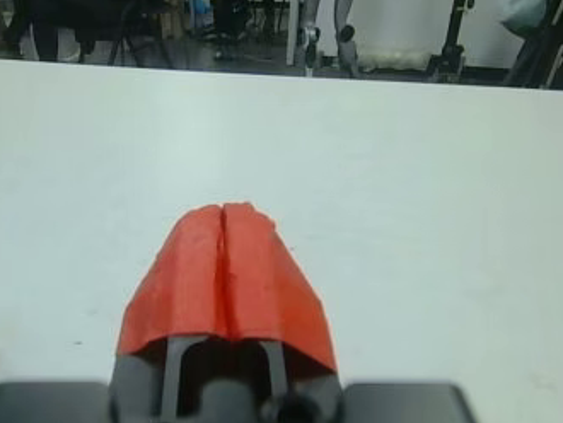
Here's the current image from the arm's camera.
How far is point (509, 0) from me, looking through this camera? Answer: ~2874 millimetres
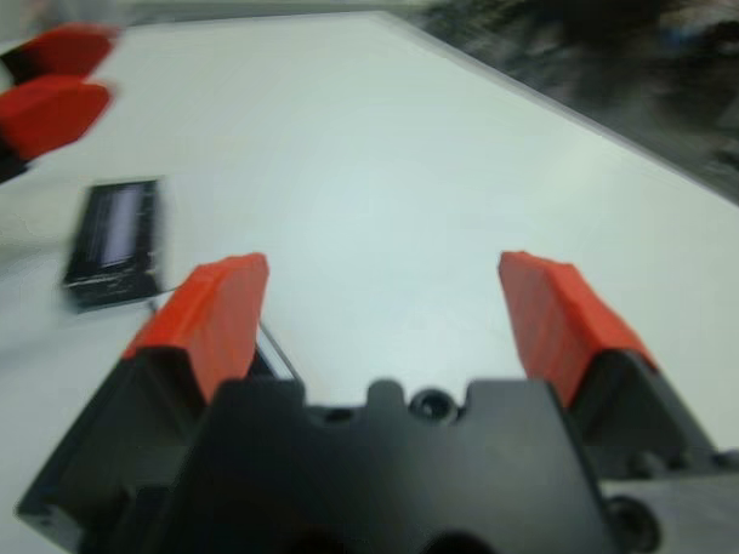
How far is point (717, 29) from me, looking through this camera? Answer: ~2346 millimetres
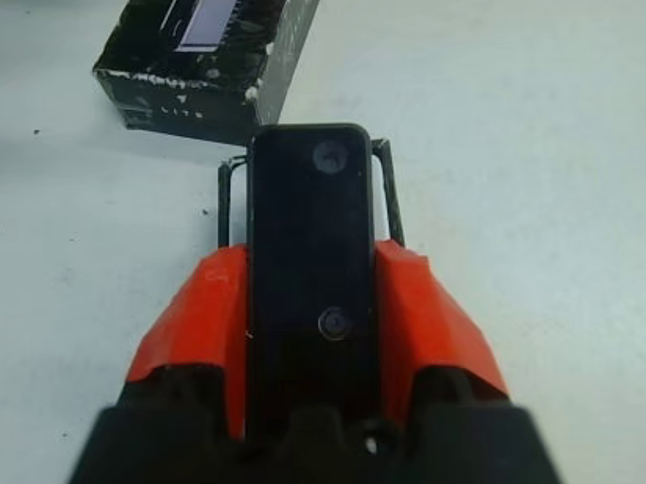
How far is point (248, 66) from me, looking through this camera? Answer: ~145 millimetres
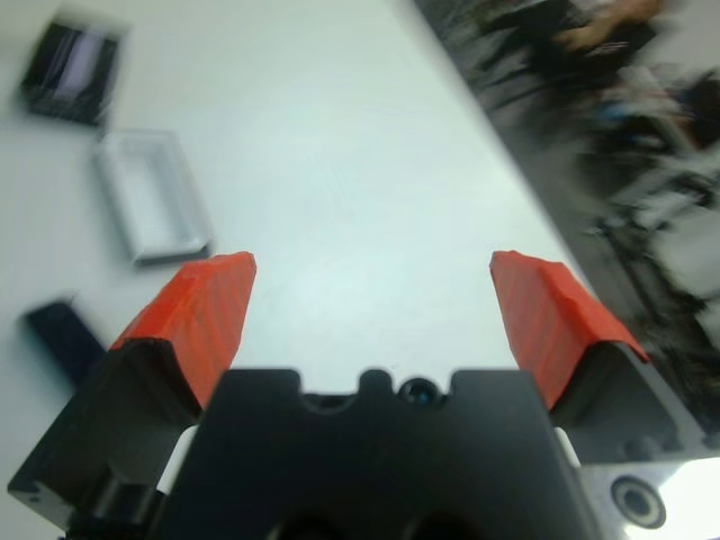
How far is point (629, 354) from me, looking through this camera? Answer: ~68 millimetres
